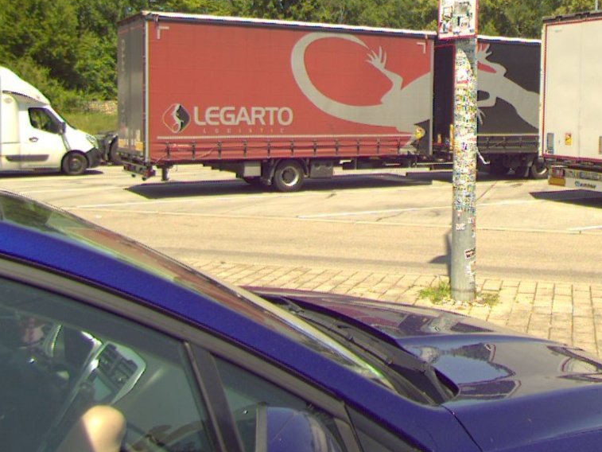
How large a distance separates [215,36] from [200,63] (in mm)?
714

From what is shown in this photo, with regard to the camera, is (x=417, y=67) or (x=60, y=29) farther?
(x=60, y=29)

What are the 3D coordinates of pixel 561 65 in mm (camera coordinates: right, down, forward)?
(5725, -3361, 16549)

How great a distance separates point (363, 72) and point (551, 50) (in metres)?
4.94

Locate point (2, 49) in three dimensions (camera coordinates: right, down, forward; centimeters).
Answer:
(-1402, -805, 3756)

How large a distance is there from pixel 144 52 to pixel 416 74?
284 inches

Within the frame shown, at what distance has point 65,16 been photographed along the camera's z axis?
126 feet

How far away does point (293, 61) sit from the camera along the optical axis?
61.8ft

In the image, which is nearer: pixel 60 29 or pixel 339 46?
pixel 339 46

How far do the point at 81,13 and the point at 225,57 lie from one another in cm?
3105

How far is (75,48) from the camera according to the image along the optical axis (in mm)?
38379

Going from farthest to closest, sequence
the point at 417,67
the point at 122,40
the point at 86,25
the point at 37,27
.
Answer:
1. the point at 86,25
2. the point at 37,27
3. the point at 417,67
4. the point at 122,40

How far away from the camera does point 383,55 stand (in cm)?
1992

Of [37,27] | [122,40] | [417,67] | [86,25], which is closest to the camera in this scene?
[122,40]

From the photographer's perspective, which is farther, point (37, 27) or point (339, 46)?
point (37, 27)

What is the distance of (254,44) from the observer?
18392mm

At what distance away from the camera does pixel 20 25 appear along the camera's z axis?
37.0 metres

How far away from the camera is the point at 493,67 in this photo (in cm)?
2154

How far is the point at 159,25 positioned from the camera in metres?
17.3

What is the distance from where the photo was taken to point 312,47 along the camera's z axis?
62.4ft

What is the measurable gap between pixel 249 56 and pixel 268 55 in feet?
1.67

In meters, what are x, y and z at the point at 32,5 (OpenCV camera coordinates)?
(-12.59, -10.01, 37.15)

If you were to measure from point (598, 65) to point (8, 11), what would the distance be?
29.9 m
